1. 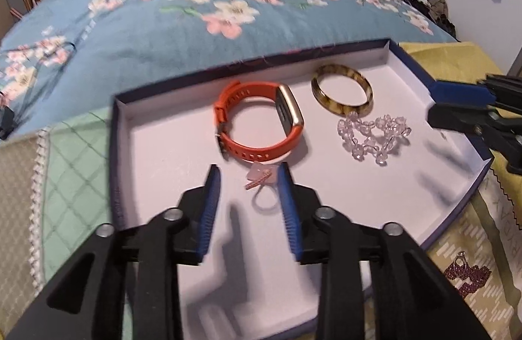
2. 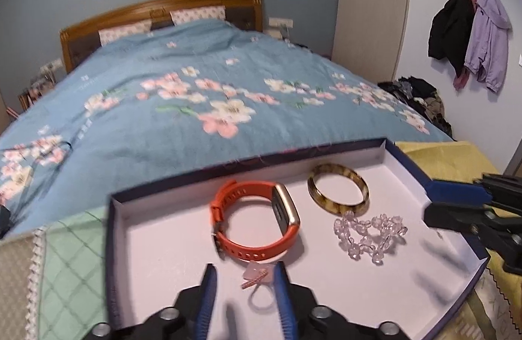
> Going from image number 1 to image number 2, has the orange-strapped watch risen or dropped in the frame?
dropped
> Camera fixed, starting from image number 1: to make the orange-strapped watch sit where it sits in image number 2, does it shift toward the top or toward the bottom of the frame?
toward the bottom
